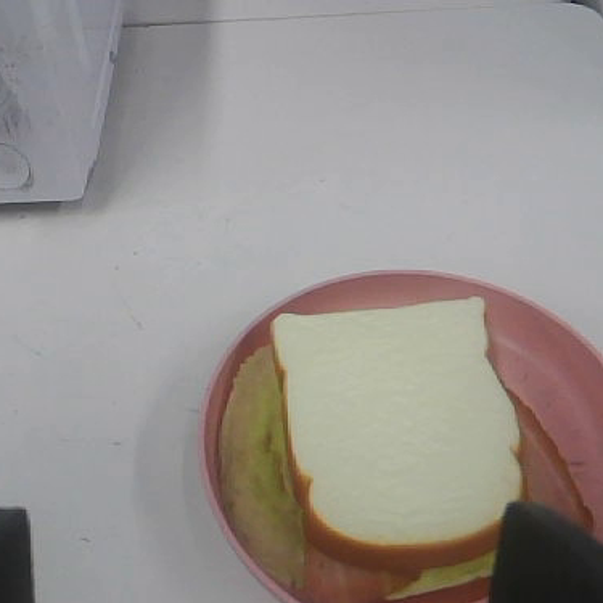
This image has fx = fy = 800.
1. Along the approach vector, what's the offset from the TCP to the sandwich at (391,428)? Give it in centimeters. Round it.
about 22 cm
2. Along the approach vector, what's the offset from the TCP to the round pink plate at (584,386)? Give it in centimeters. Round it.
about 27 cm
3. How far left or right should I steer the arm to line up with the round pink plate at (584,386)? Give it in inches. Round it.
right by 7 in
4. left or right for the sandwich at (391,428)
right
